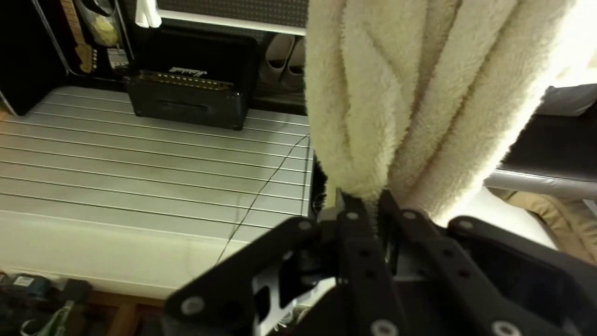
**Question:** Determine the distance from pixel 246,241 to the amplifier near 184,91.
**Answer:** 0.64 metres

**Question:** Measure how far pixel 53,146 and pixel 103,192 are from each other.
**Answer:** 0.36 metres

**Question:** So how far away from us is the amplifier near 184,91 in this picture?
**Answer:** 1.35 metres

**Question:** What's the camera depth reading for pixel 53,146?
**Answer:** 1.46 metres

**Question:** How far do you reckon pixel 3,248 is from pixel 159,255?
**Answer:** 0.56 metres

